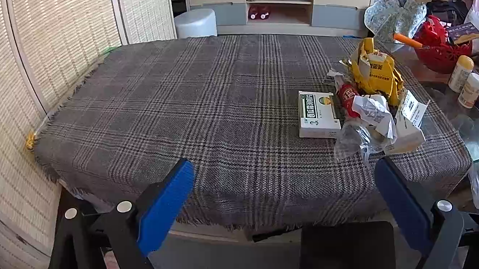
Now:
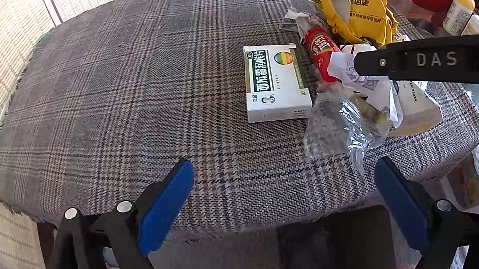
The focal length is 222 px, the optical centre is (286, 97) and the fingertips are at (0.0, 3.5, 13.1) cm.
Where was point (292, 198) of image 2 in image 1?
[323, 182]
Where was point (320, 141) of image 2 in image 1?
[344, 149]
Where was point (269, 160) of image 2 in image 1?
[310, 159]
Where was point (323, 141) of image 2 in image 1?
[345, 149]
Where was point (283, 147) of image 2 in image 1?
[320, 153]
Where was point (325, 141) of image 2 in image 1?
[346, 150]
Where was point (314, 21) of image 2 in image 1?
[346, 79]
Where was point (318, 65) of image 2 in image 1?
[346, 106]
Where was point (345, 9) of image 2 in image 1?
[367, 71]
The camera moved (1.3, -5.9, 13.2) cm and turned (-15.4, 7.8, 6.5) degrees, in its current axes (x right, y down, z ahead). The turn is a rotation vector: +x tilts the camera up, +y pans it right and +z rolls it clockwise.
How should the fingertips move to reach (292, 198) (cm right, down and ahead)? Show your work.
In image 1: (323, 182)
Lens distortion: small
With the camera's turn undone = (323, 182) rotated by (15.4, -7.8, -6.5) degrees = (296, 115)
Shift in y = 115 - 198 = -83 px
Pixels from centre = 115 - 97 = 18 px
Depth = (focal length * move down - pixels from centre * move ahead) / shift = (222 * (-5.9) - 18 * 13.2) / (-83) = (-1309.8 - 237.6) / (-83) = -1547.4 / (-83) = 18.6 cm
Right of the camera ≈ 0.6 cm
Down from the camera ≈ 9.2 cm
From the fingertips = (right, down, depth) - fingertips = (0.6, 9.2, 18.6) - (0.0, 3.5, 13.1) = (0.6, 5.7, 5.5) cm
Between the fingers? no
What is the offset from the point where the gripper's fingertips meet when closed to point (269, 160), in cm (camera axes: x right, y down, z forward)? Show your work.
In image 1: (310, 159)
Lens distortion: small
With the camera's turn undone = (310, 159) rotated by (15.4, -7.8, -6.5) degrees = (283, 96)
Shift in y = 96 - 160 = -64 px
Pixels from centre = 96 - 97 = -1 px
Depth = (focal length * move down - pixels from centre * move ahead) / shift = (222 * (-5.9) - (-1) * 13.2) / (-64) = (-1309.8 - (-13.2)) / (-64) = -1296.6 / (-64) = 20.3 cm
Right of the camera = (x - centre x) * depth / focal length = (269 - 286) * 20.3 / 222 = -1.6 cm
Down from the camera = (y - centre y) * depth / focal length = (160 - 97) * 20.3 / 222 = 5.8 cm
From the fingertips = (right, down, depth) - fingertips = (-1.6, 5.8, 20.3) - (0.0, 3.5, 13.1) = (-1.6, 2.3, 7.2) cm
Between the fingers? no
